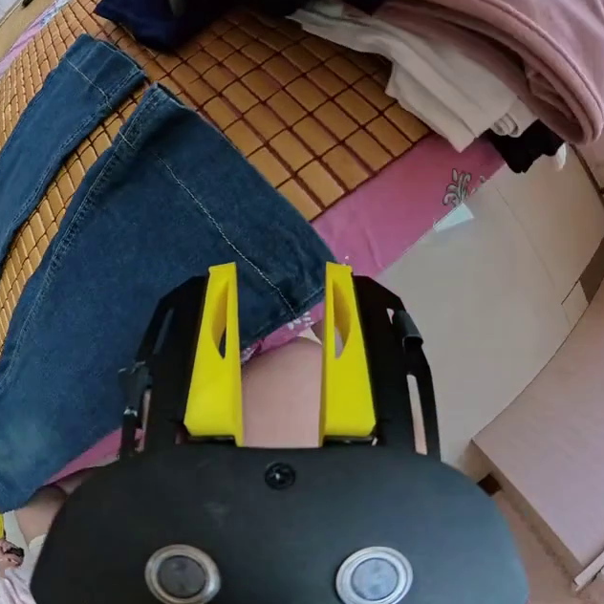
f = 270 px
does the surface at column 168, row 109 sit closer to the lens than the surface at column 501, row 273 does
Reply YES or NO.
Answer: YES
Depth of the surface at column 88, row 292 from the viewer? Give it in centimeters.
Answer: 24.1
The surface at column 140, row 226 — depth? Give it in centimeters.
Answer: 22.5
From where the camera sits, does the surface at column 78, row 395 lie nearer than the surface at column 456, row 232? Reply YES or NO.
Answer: YES
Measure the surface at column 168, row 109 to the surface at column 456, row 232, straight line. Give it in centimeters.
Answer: 84.7
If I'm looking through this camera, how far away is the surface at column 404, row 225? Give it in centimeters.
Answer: 23.8
